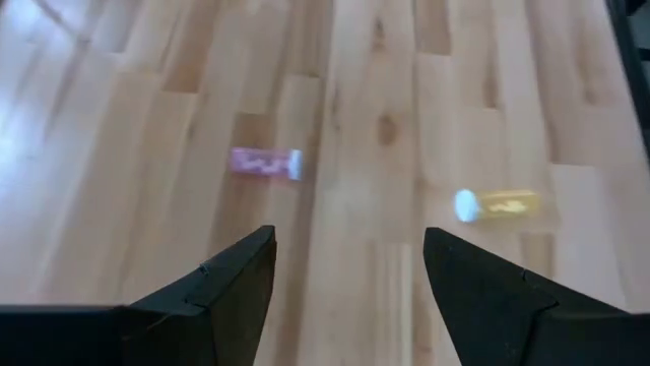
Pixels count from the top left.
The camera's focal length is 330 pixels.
distance, fingertips to the white cap located at (x=465, y=202): 20.7 cm
the yellow bottle located at (x=502, y=203) axial distance ahead of gripper: 17.9 cm
lateral correction for the yellow bottle located at (x=502, y=203): right
